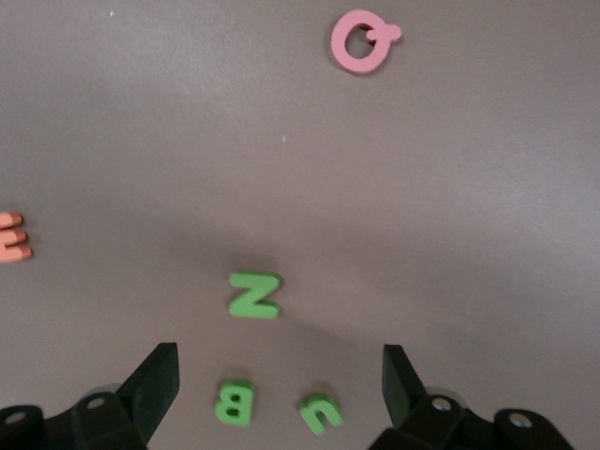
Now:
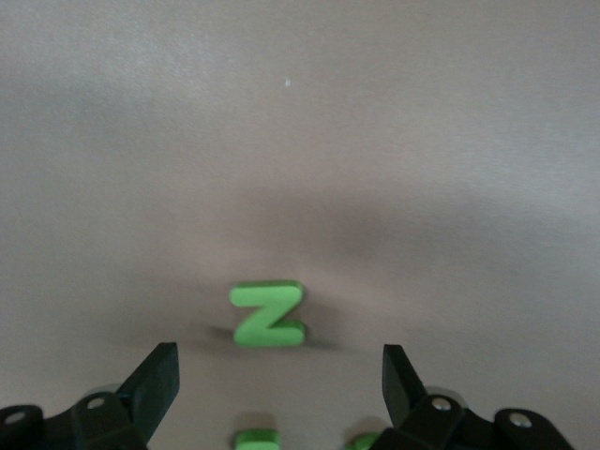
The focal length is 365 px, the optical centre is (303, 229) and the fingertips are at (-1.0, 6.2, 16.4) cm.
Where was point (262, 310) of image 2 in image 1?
[251, 291]
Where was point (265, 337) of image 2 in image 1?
[251, 310]
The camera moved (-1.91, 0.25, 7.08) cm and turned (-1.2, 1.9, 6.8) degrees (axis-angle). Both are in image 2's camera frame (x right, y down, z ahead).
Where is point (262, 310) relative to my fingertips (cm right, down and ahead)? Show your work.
Same point in image 1: (251, 291)
Lens distortion: small
With the camera's turn undone = (251, 291) rotated by (1.2, -1.9, -6.8) degrees = (246, 290)
Parallax in y = 290 − 310 = -20 px
Pixels from centre = 290 − 229 = 61 px
Depth = (focal length × move down − pixels from centre × move ahead) / parallax = (365 × 0.25 − 61 × 7.08) / (-20) = (91.25 − 431.88) / (-20) = -340.63 / (-20) = 17.0 cm
Right of the camera = (x − centre x) × depth / focal length = (262 − 303) × 17.0 / 365 = -1.9 cm
Down from the camera = (y − centre y) × depth / focal length = (310 − 229) × 17.0 / 365 = 3.8 cm
From the fingertips = (right, down, depth) − fingertips = (-1.9, 3.8, 17.0) − (-1.0, 6.2, 16.4) = (-0.9, -2.4, 0.6) cm
If I closed now, would that point be between the fingertips? no
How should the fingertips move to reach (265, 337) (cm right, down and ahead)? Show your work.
Same point in image 1: (251, 310)
Lens distortion: small
With the camera's turn undone = (251, 310) rotated by (1.2, -1.9, -6.8) degrees = (248, 309)
Parallax in y = 309 − 337 = -28 px
Pixels from centre = 309 − 229 = 80 px
Depth = (focal length × move down − pixels from centre × move ahead) / parallax = (365 × 0.25 − 80 × 7.08) / (-28) = (91.25 − 566.4) / (-28) = -475.15 / (-28) = 17.0 cm
Right of the camera = (x − centre x) × depth / focal length = (265 − 303) × 17.0 / 365 = -1.8 cm
Down from the camera = (y − centre y) × depth / focal length = (337 − 229) × 17.0 / 365 = 5.0 cm
From the fingertips = (right, down, depth) − fingertips = (-1.8, 5.0, 17.0) − (-1.0, 6.2, 16.4) = (-0.8, -1.2, 0.6) cm
If I closed now, would that point be between the fingertips? maybe
